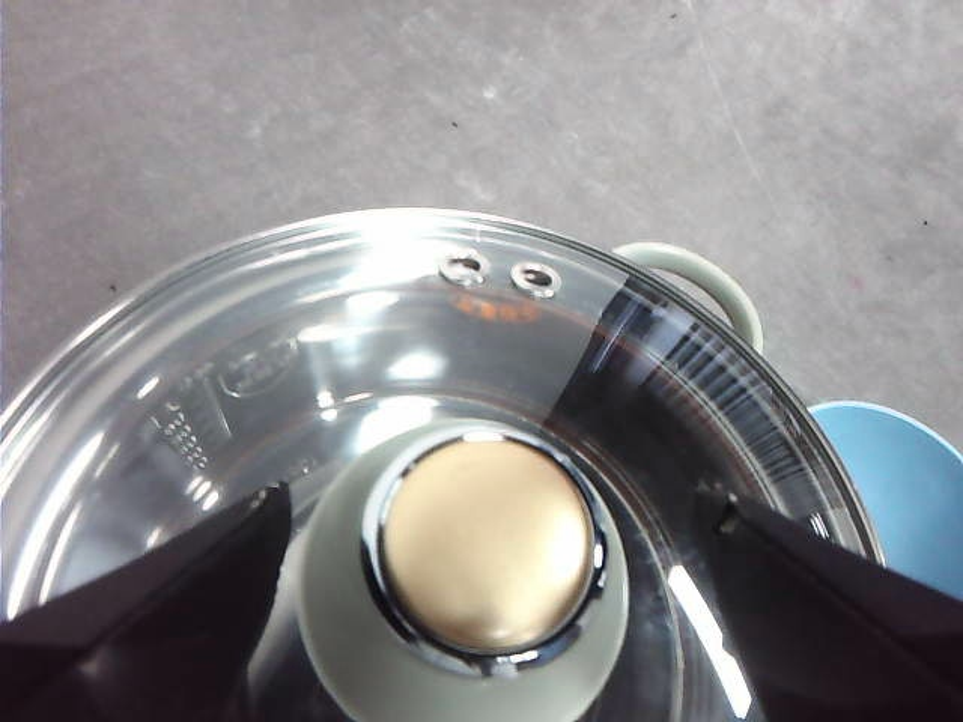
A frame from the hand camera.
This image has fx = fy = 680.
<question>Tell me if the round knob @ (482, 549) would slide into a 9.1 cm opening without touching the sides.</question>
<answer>yep</answer>
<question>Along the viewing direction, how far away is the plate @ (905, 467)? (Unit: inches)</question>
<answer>about 12.8 in</answer>
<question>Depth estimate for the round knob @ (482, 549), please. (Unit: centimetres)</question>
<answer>about 12.9 cm</answer>
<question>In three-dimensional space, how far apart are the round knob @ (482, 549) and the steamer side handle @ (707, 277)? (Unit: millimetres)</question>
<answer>about 172 mm</answer>
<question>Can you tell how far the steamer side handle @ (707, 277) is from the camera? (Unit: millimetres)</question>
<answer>about 262 mm</answer>
